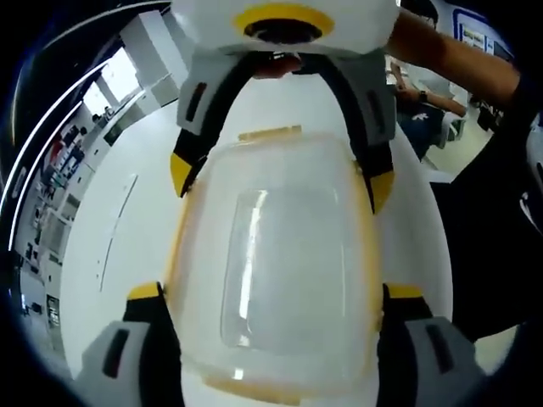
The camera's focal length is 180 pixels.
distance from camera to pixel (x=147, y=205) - 276 mm
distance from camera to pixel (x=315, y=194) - 209 mm
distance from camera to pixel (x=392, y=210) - 175 mm
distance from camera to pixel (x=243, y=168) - 259 mm
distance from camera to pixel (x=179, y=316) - 162 mm
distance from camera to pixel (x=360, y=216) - 181 mm
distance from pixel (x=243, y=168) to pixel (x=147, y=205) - 205 mm
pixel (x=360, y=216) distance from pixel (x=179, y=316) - 245 mm
